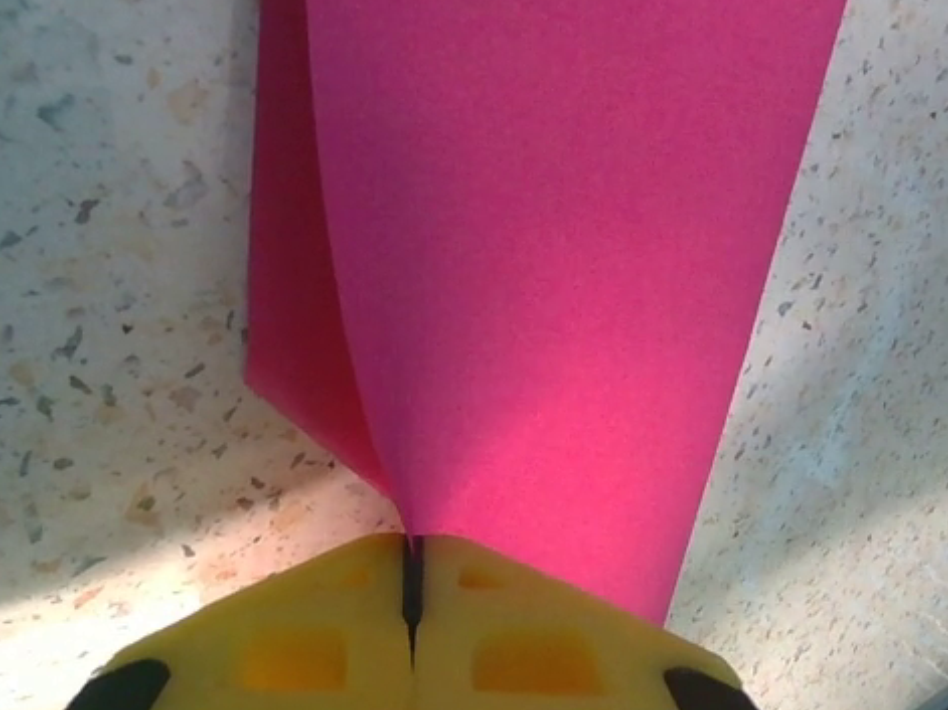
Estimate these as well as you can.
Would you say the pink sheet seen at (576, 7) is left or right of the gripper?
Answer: Right.
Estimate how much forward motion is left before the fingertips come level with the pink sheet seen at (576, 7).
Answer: 32 millimeters.
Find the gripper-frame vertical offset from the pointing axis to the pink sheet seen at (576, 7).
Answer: Up by 60 millimeters.
